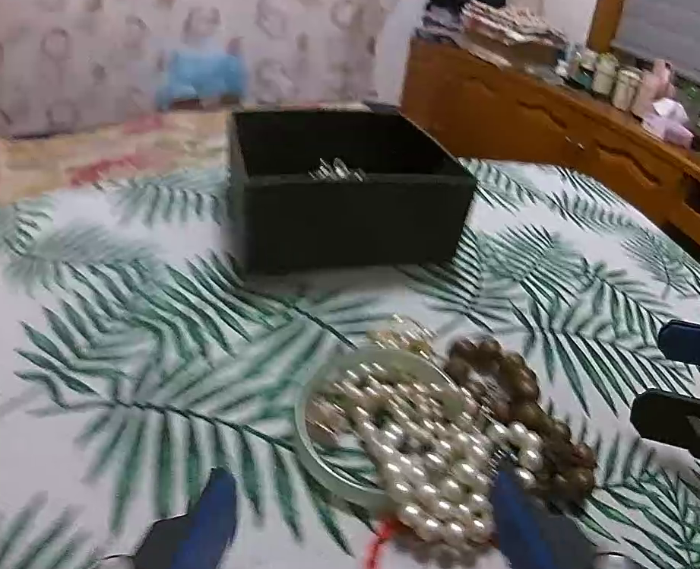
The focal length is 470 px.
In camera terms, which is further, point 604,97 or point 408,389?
point 604,97

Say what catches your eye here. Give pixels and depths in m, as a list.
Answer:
- wooden dresser (632,158): 1.172 m
- black open box (347,200): 0.233 m

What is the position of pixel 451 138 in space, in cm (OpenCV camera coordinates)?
(44.2, -65.6, 198.0)

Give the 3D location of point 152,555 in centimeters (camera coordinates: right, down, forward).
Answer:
(-3.9, 5.0, 7.2)

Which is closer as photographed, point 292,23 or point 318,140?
point 318,140

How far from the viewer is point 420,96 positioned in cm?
214.5

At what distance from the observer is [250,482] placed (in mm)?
154

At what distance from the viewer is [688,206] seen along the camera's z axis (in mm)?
1030

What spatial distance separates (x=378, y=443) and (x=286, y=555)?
5.3cm

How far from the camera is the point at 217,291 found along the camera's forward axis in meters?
0.236

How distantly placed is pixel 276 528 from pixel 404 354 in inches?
3.61

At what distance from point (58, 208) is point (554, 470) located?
1.139ft

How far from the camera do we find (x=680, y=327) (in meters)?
0.166

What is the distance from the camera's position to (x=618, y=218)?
0.400m

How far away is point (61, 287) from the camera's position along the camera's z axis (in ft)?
0.742

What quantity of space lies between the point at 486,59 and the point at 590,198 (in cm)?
154.5

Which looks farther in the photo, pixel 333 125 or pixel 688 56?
pixel 688 56

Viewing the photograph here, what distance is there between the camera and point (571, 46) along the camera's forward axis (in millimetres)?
1663
